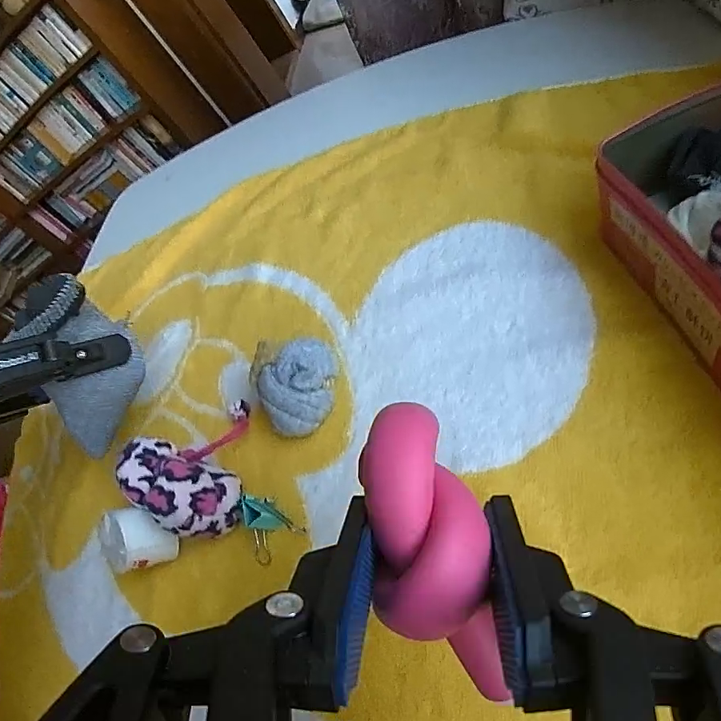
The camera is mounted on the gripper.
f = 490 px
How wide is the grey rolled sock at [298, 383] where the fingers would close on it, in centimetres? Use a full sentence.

The grey rolled sock at [298, 383] is roughly 4.3 centimeters across.

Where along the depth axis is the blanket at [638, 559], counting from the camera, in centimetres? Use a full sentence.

The blanket has a depth from the camera of 18.1 centimeters.

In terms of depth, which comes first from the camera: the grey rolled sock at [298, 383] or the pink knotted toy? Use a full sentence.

When the grey rolled sock at [298, 383] and the pink knotted toy are compared by distance to the camera, the closer is the pink knotted toy.

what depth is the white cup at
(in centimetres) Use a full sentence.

In camera coordinates, the white cup has a depth of 22.9 centimeters.

